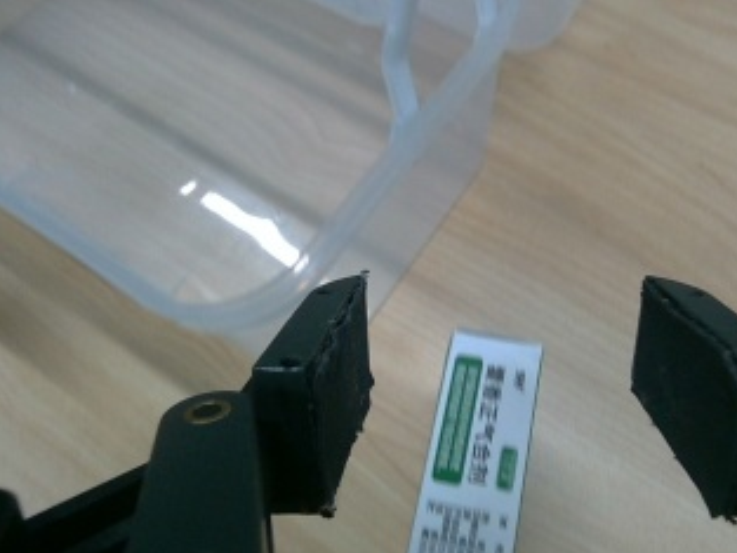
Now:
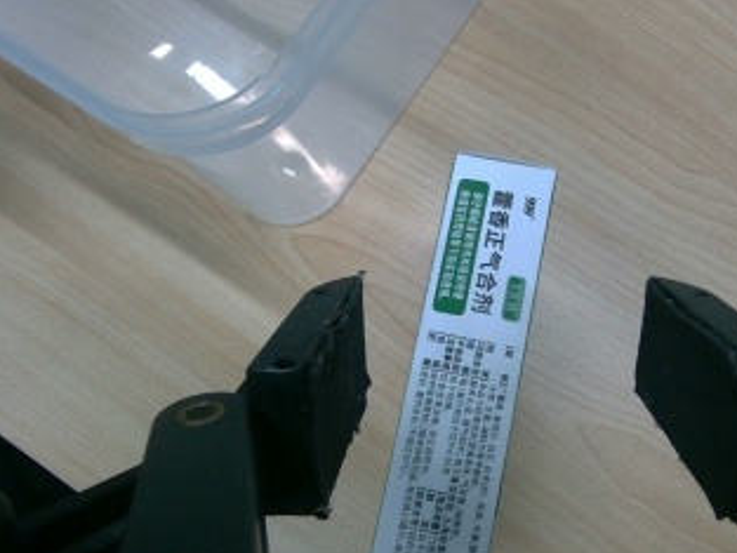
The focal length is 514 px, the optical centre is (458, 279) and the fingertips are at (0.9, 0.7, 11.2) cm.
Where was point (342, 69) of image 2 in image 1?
[364, 239]
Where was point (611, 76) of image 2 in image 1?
[594, 236]
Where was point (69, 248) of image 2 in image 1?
[89, 397]
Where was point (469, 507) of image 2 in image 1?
out of view
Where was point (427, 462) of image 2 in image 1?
out of view
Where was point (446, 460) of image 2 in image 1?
out of view
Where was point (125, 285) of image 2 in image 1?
[137, 435]
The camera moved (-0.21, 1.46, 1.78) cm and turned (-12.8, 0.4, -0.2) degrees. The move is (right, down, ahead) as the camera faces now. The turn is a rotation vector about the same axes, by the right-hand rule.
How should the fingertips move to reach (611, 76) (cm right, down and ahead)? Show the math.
In image 1: (594, 236)
Lens distortion: small
With the camera's turn undone = (594, 236) rotated by (12.8, -0.4, 0.2) degrees = (597, 117)
Shift in y = 117 − 76 = 41 px
Pixels from centre = 117 − 279 = -162 px
Depth = (focal length × move down − pixels from centre × move ahead) / shift = (514 × 1.46 − (-162) × 1.78) / 41 = (750.44 − (-288.36)) / 41 = 1038.8 / 41 = 25.3 cm
Right of the camera = (x − centre x) × depth / focal length = (611 − 458) × 25.3 / 514 = 7.5 cm
Down from the camera = (y − centre y) × depth / focal length = (76 − 279) × 25.3 / 514 = -10.0 cm
Offset = (right, down, depth) − fingertips = (7.5, -10.0, 25.3) − (0.9, 0.7, 11.2) = (6.6, -10.7, 14.1) cm
Is that point where the fingertips would close? no
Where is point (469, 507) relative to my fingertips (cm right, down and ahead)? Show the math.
In image 1: out of view, so can't triangulate
Depth ≈ 11.8 cm
Right of the camera = (x − centre x) × depth / focal length = (469 − 458) × 11.8 / 514 = 0.3 cm
Down from the camera = (y − centre y) × depth / focal length = (507 − 279) × 11.8 / 514 = 5.2 cm
Offset = (right, down, depth) − fingertips = (0.3, 5.2, 11.8) − (0.9, 0.7, 11.2) = (-0.6, 4.5, 0.6) cm
Is that point where the fingertips would close? no
